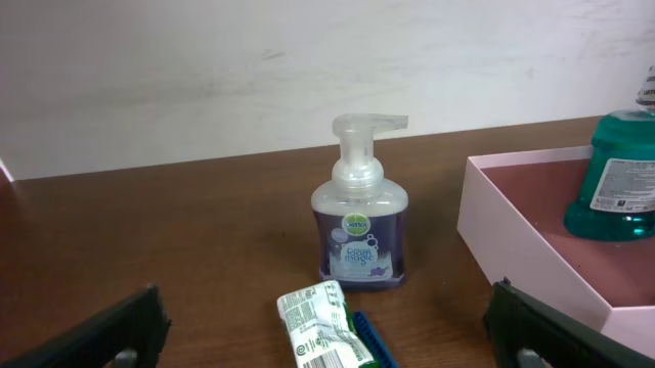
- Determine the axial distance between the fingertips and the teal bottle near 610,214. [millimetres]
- about 207 millimetres
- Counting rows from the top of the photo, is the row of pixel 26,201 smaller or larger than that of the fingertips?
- smaller
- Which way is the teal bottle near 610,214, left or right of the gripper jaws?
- right
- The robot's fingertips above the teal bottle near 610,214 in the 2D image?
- no
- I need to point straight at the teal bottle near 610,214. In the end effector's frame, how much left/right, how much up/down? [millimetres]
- right 277 millimetres and down 96 millimetres
